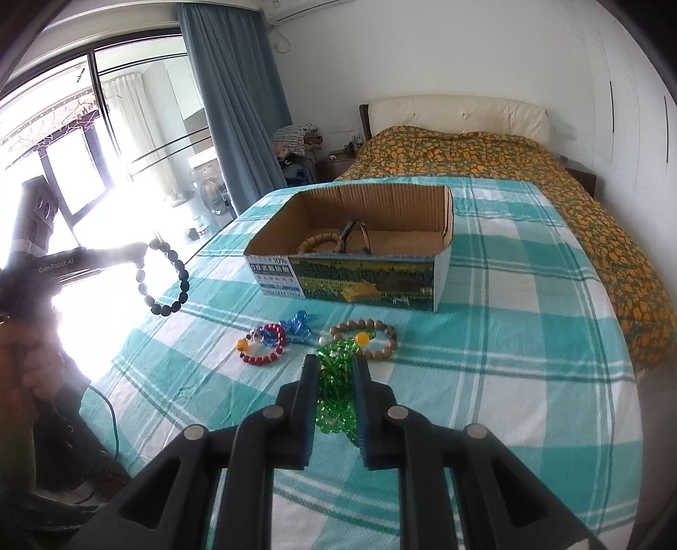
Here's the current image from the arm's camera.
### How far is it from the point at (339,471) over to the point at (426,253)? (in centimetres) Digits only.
33.3

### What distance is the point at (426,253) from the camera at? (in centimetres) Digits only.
39.4

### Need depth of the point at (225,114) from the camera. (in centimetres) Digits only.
141.9

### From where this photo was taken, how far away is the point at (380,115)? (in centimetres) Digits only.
190.5

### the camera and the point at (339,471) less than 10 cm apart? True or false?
false

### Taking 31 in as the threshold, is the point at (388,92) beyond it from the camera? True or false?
true

